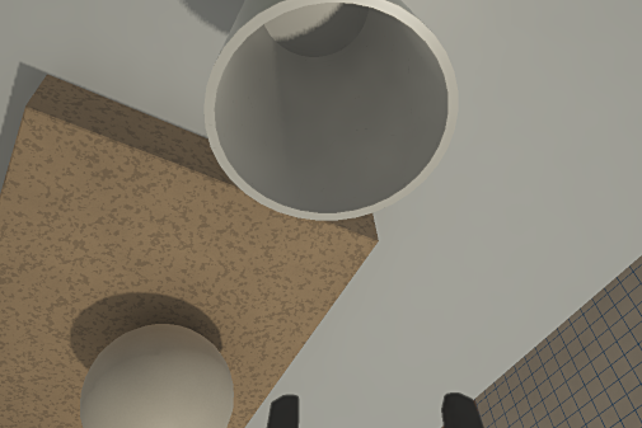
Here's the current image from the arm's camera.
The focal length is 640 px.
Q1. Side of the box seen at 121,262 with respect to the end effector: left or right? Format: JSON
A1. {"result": "left"}

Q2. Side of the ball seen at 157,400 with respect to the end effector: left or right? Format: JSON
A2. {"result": "left"}

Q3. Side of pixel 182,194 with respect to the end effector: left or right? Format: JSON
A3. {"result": "left"}

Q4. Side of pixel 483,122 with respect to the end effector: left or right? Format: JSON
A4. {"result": "right"}

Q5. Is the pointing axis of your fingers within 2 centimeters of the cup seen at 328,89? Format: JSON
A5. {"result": false}

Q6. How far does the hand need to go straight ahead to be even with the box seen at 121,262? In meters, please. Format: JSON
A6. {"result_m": 0.176}

